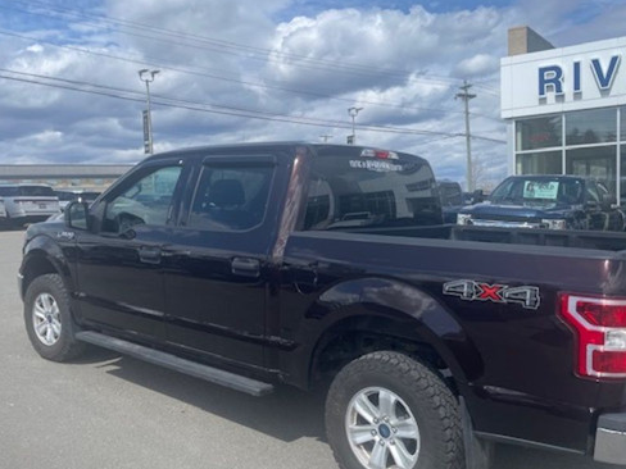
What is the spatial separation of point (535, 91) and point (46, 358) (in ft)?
54.4

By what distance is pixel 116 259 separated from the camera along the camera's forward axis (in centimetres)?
545

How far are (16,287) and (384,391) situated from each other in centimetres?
924

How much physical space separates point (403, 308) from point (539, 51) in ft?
61.8

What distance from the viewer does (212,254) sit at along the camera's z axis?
181 inches

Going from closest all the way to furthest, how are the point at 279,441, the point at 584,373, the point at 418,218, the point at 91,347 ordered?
1. the point at 584,373
2. the point at 279,441
3. the point at 418,218
4. the point at 91,347

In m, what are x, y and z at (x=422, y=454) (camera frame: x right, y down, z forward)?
(0.56, 1.13, 3.50)

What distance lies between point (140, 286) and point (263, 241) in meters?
1.39

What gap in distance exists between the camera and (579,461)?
13.8ft

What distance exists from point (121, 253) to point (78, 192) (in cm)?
3048

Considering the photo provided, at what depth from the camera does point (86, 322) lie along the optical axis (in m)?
5.96

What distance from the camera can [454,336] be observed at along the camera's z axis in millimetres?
3369

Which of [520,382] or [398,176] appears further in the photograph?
[398,176]

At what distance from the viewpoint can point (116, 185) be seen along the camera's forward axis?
568cm

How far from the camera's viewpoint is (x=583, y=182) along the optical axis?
11.6m

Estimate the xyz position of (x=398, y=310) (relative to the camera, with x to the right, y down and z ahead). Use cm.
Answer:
(44, 40, 357)

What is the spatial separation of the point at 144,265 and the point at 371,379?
86.9 inches

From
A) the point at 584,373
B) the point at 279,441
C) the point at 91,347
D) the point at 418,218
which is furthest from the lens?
the point at 91,347

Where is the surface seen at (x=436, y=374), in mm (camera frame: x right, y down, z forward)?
(648, 735, 3582)

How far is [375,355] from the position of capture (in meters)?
3.75

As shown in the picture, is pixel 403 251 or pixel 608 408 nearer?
pixel 608 408

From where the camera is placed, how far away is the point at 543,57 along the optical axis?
1918 cm

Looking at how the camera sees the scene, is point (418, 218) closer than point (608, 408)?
No
